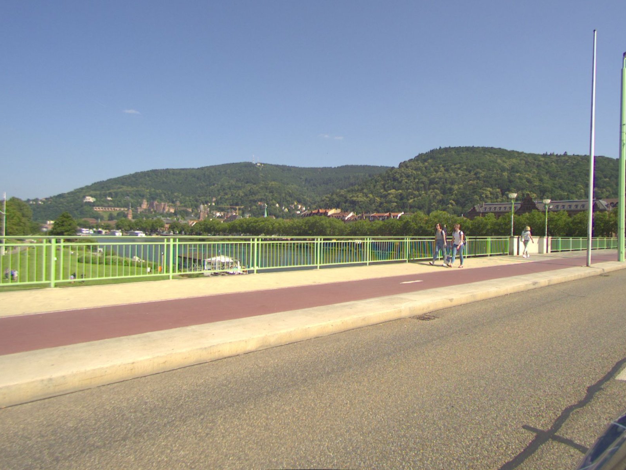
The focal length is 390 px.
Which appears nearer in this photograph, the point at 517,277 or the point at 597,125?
the point at 517,277

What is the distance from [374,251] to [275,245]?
15.0 feet

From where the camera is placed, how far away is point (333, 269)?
496 inches

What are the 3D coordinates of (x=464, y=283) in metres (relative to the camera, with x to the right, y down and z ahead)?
(3.92, 1.22, 10.11)

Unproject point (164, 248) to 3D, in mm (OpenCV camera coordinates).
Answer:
(-3616, 306, 9453)

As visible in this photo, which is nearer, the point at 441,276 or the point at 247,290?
the point at 247,290

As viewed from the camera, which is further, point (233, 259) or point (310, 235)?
point (310, 235)

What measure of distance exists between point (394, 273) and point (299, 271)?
116 inches

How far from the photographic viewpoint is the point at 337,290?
28.0 feet

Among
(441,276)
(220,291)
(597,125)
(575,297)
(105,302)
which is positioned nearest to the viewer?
(105,302)

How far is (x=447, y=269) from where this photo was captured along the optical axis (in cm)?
1364

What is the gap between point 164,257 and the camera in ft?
30.9

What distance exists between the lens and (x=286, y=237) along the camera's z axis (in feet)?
38.9

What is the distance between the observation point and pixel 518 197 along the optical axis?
22408 millimetres

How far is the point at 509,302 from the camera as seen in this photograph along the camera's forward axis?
28.4 ft

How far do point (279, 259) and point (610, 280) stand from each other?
1129 centimetres

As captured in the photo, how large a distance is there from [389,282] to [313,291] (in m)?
2.60

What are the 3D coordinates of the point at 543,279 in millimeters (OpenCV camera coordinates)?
(6900, 1289, 11661)

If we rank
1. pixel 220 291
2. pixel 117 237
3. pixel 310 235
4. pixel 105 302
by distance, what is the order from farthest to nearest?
pixel 310 235
pixel 117 237
pixel 220 291
pixel 105 302

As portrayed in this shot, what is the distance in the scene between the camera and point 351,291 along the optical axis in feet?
27.5

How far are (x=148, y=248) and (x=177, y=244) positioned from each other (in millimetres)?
711

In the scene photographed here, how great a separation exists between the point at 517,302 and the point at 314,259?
599 cm

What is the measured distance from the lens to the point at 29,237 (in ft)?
25.3
